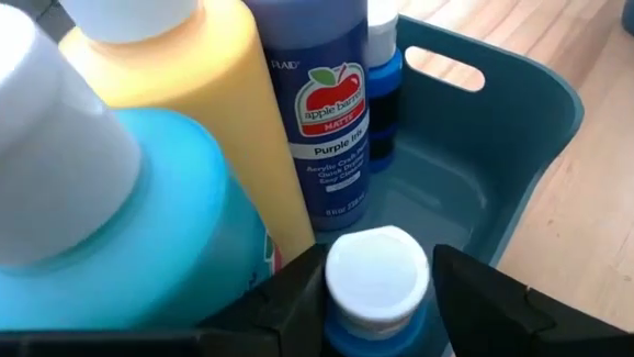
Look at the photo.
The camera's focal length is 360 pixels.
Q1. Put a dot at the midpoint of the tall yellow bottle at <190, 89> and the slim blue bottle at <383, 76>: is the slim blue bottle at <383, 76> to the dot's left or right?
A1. right

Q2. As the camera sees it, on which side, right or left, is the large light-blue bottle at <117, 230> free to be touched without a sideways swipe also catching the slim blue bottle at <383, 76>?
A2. left

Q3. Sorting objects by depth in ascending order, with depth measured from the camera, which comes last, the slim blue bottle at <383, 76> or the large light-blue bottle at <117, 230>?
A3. the slim blue bottle

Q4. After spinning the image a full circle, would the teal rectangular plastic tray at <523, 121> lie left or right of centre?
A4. right

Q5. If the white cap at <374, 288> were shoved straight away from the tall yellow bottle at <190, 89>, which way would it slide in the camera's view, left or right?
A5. right

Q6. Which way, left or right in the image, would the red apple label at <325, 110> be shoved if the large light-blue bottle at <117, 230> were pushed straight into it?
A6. right

